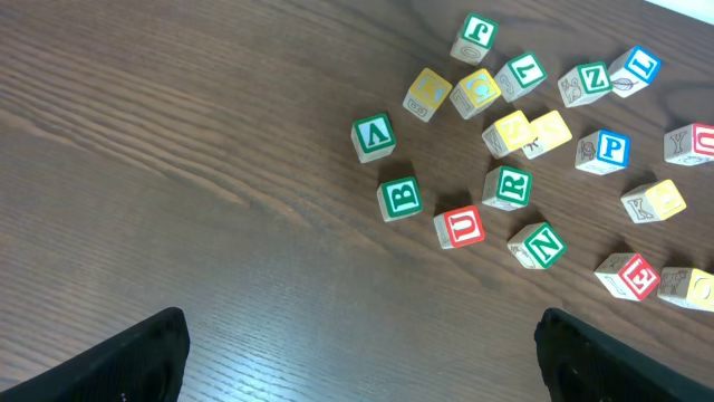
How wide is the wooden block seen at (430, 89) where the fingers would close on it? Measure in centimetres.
3.1 centimetres.
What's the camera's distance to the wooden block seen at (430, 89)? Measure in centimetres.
32.0 centimetres.
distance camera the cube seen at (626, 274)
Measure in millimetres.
307 millimetres.
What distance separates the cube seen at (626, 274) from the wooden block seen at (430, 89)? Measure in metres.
0.231 metres.
